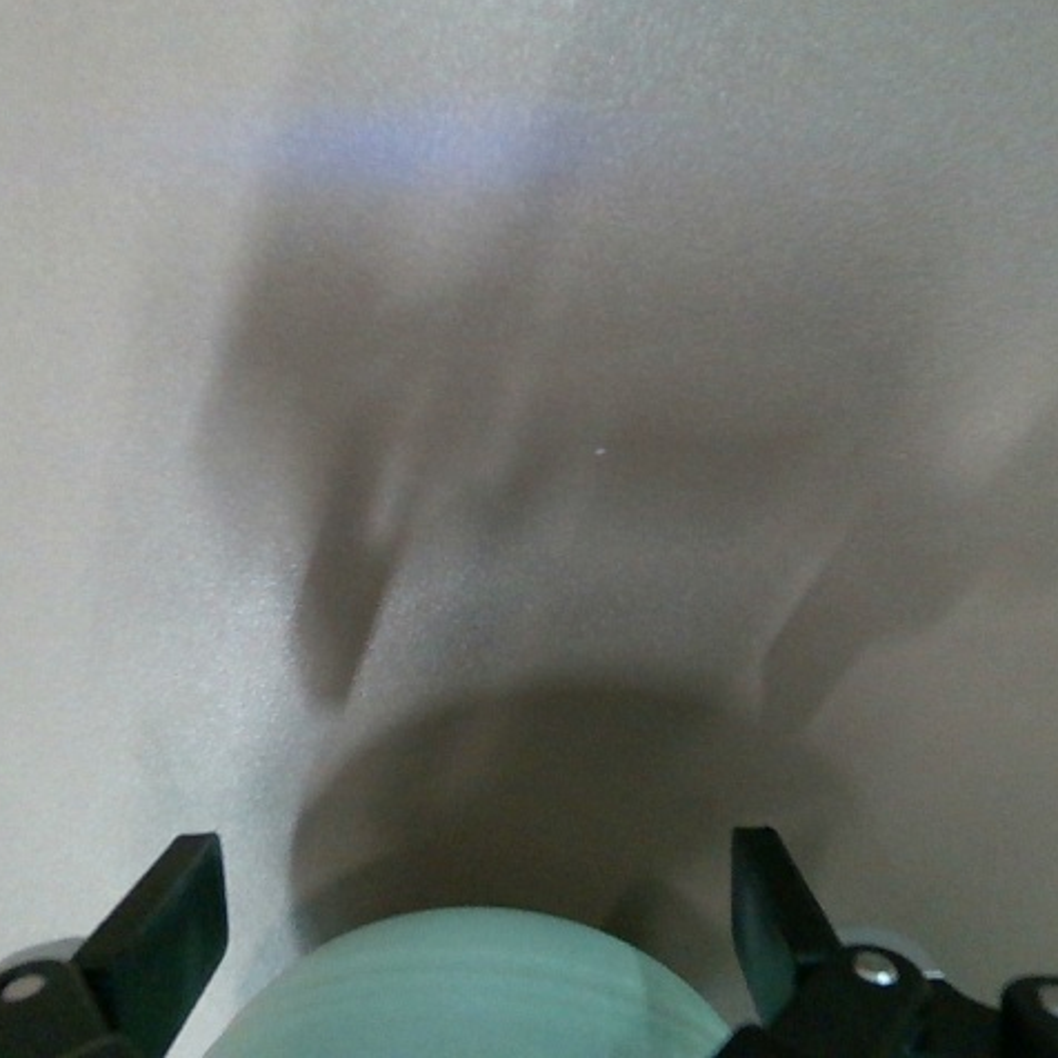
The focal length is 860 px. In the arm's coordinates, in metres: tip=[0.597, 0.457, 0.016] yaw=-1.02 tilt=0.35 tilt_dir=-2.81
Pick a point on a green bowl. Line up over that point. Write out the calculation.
Green bowl: at (441, 981)
Where the gripper would land: (482, 841)
Error right in the image: about -0.004 m
Error up in the image: about -0.005 m
Image right, in the arm's axes = (cos(yaw), sin(yaw)) = (cos(-1.02), sin(-1.02)) = (0.523, -0.852)
Image up, in the arm's axes = (-sin(yaw), cos(yaw)) = (0.852, 0.523)
Move = error right * image right + error up * image up = -0.004 * (0.523, -0.852) + (-0.005) * (0.852, 0.523) = (-0.006, 0.001) m
New position = tip + move = (0.597, 0.457) + (-0.006, 0.001) = (0.591, 0.458) m
Distance to move = sqrt((-0.006)^2 + 0.001^2) = 0.006 m
Lined up before moving (within 0.02 m)? 0.006 < 0.02, so yes
